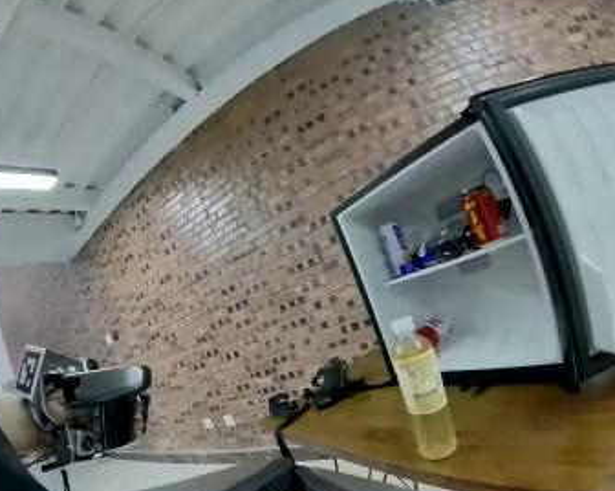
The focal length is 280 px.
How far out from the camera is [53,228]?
252.1cm

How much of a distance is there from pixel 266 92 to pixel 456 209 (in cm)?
164.0

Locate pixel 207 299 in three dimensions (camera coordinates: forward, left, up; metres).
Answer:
(1.997, 0.758, -0.387)

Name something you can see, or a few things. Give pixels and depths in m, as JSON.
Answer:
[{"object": "bottle", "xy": [421, 392], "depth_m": 0.356}]

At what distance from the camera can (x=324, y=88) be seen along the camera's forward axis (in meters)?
1.748

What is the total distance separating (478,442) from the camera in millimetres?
335

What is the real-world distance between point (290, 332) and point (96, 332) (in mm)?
2481

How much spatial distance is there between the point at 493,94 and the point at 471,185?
13.43 inches

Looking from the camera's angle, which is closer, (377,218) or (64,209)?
(377,218)

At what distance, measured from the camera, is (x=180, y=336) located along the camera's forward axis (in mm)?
2089

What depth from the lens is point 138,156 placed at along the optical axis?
2.327 meters

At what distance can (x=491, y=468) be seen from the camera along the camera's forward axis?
270mm

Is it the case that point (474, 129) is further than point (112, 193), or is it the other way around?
point (112, 193)

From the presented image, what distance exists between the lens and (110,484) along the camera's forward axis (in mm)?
1879

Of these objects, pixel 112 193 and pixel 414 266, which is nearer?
pixel 414 266

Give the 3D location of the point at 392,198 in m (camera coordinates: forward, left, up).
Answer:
(0.760, -0.229, 0.131)

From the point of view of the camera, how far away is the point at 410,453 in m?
0.380

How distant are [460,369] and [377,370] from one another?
31.7 centimetres
